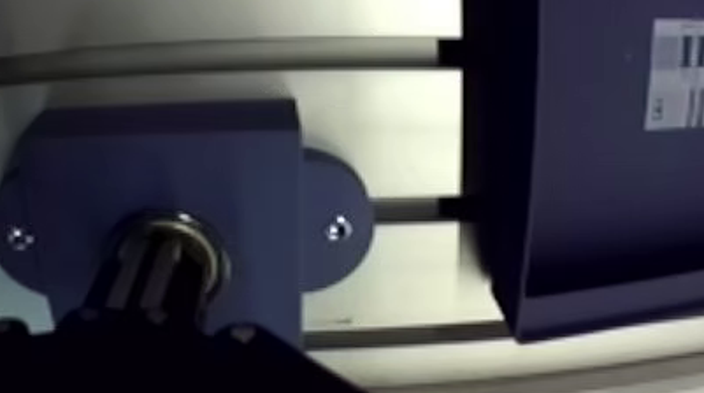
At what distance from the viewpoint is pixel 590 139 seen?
0.650ft

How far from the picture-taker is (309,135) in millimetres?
194

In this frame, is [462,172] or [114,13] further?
[462,172]

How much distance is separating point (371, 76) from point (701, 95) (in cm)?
10.9

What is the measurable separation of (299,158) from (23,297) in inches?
4.38

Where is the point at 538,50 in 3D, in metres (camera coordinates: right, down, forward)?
(0.046, -0.036, 0.158)

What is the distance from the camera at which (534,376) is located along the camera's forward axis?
25.0 centimetres

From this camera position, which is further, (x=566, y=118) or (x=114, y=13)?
(x=566, y=118)

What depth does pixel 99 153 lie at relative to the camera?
16.2cm

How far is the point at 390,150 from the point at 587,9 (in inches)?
2.83

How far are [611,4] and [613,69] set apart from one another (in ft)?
0.065

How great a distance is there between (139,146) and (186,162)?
0.042 feet

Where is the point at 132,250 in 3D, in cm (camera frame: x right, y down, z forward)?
(-5.6, 1.4, 16.5)

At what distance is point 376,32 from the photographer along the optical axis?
182 millimetres

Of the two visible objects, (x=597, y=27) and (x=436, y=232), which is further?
(x=436, y=232)

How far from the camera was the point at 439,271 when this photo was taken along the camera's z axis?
0.724 feet

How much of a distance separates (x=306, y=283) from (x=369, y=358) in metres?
0.050

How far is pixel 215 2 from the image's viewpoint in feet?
0.567

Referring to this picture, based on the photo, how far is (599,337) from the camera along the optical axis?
0.809 feet

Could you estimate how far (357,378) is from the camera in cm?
23.9

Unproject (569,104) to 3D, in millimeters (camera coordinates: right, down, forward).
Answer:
(65, -27, 192)
